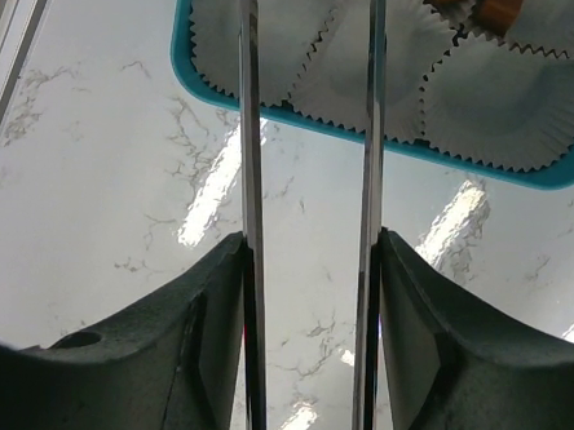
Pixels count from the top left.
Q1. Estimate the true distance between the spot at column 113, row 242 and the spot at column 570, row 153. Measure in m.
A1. About 0.254 metres.

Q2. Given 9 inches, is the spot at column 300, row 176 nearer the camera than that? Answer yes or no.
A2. No.

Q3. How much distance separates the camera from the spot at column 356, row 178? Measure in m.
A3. About 0.275 metres.

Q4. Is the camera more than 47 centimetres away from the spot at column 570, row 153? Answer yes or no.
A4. No.

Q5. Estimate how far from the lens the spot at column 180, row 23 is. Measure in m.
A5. About 0.208 metres.

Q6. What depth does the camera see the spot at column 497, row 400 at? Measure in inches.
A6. About 2.0 inches.

